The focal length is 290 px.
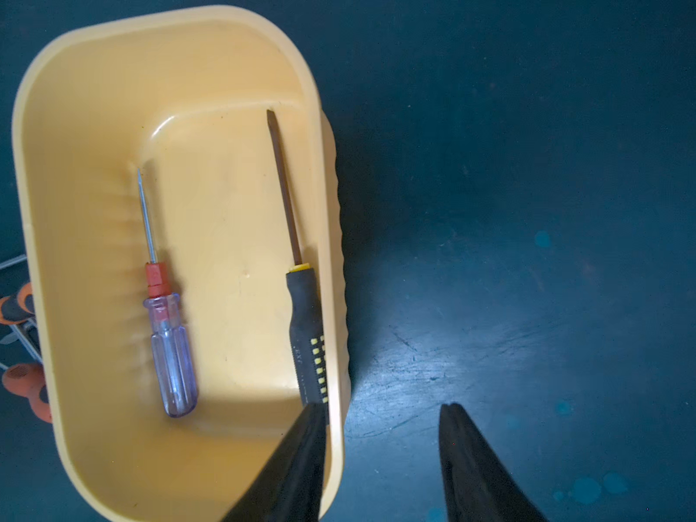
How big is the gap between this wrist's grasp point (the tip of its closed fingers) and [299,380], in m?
0.11

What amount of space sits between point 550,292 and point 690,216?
9.2cm

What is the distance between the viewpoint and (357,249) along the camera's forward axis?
0.677 ft

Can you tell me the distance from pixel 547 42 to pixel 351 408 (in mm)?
263

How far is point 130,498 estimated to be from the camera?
0.18 m

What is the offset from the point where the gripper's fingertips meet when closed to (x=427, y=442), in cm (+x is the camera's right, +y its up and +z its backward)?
(4.6, -7.1, -11.3)

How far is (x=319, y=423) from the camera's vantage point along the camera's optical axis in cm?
8.8

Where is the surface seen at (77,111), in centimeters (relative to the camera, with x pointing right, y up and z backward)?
(-15.6, 8.1, -18.1)

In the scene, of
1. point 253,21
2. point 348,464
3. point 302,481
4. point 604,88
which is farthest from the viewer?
point 348,464

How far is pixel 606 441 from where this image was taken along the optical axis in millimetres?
183

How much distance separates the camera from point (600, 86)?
170 millimetres

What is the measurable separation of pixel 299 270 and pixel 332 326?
2.31 inches

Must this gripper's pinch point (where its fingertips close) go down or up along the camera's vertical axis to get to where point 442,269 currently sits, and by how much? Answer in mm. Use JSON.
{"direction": "up", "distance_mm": 45}

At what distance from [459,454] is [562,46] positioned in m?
0.23

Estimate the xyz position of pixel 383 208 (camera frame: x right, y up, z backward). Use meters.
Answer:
(0.026, 0.034, -0.201)

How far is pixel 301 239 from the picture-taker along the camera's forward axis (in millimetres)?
211

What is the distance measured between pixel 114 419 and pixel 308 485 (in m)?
0.19

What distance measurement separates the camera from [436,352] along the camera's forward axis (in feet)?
0.66

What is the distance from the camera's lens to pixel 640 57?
16.4 centimetres

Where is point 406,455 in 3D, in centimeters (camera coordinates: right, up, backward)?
(4.3, -13.1, -21.1)

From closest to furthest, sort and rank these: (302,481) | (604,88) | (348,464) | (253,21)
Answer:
(302,481)
(253,21)
(604,88)
(348,464)

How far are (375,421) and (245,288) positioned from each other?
0.433ft

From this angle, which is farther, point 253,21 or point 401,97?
point 401,97

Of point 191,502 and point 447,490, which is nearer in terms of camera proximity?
point 447,490

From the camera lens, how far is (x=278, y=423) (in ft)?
0.72

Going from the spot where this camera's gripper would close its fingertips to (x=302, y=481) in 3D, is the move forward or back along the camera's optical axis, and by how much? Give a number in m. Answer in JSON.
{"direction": "back", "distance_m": 0.023}
